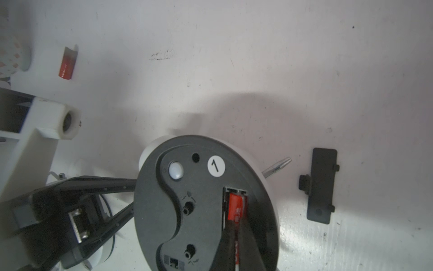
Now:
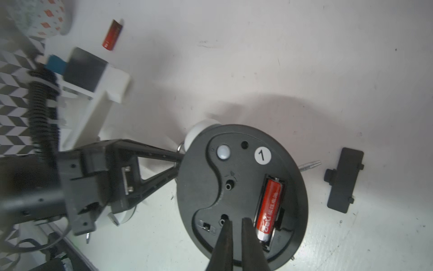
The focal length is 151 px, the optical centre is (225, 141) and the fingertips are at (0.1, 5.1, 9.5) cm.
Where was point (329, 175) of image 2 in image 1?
[303, 182]
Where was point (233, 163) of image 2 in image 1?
[188, 181]
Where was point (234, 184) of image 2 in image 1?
[194, 206]
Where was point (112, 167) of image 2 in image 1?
[52, 216]
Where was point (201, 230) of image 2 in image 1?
[169, 268]
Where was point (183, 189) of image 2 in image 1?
[141, 223]
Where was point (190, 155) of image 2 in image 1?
[142, 181]
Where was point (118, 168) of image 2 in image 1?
[64, 213]
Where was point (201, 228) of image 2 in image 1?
[168, 266]
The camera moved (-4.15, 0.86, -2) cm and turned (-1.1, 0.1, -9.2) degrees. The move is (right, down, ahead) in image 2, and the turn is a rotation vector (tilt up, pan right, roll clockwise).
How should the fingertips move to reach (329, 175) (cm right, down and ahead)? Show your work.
In image 1: (303, 182)
Lens distortion: small
With the camera's turn undone = (303, 182) rotated by (1.1, -0.1, 9.2) degrees = (295, 191)
Parallax in x = 295 - 329 = -34 px
Pixels from centre = 295 - 225 = 70 px
Depth = (focal length * move right - pixels from centre * move ahead) / parallax = (151 * (-4.15) - 70 * (-2)) / (-34) = (-626.65 - (-140)) / (-34) = -486.65 / (-34) = 14.3 cm
Right of the camera: about 9.8 cm
Down from the camera: about 3.0 cm
Offset = (right, down, depth) - fingertips = (9.8, 3.0, 14.3) - (0.1, 5.1, 9.5) = (9.7, -2.1, 4.8) cm
Between the fingers? no
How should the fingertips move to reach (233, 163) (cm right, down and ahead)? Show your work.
In image 1: (188, 181)
Lens distortion: small
With the camera's turn undone = (188, 181) rotated by (1.1, -0.1, 9.2) degrees = (182, 172)
Parallax in x = 182 - 233 = -51 px
Pixels from centre = 182 - 225 = -43 px
Depth = (focal length * move right - pixels from centre * move ahead) / parallax = (151 * (-4.15) - (-43) * (-2)) / (-51) = (-626.65 - 86) / (-51) = -712.65 / (-51) = 14.0 cm
Right of the camera: about 0.8 cm
Down from the camera: about 1.9 cm
Offset = (right, down, depth) - fingertips = (0.8, 1.9, 14.0) - (0.1, 5.1, 9.5) = (0.7, -3.2, 4.5) cm
Between the fingers? no
